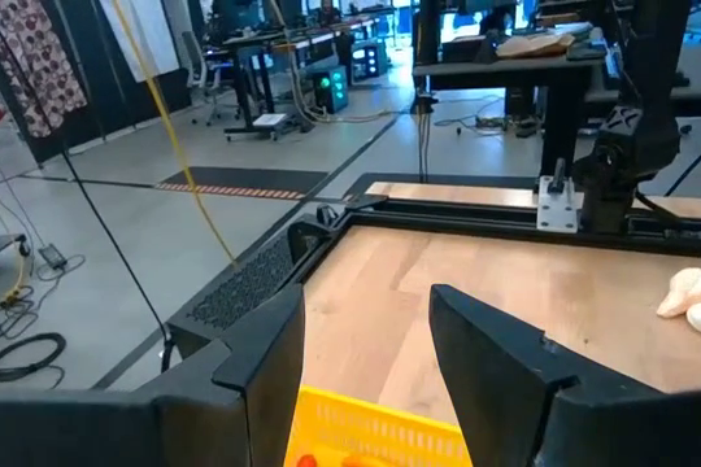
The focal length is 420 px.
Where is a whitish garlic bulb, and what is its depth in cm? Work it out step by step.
Location: (697, 286)
Endpoints: (681, 271), (692, 304)
Apparent span = sqrt((692 - 681)**2 + (304 - 271)**2) = 35 px
True span ~ 3.6 cm
Depth = focal length * true span / apparent span = 420 * 3.6 / 35 = 43.2 cm
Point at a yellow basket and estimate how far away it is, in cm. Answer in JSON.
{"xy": [343, 427], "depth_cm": 33.6}
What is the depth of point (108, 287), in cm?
222.0
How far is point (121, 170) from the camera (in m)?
3.99
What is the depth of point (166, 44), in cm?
495.7
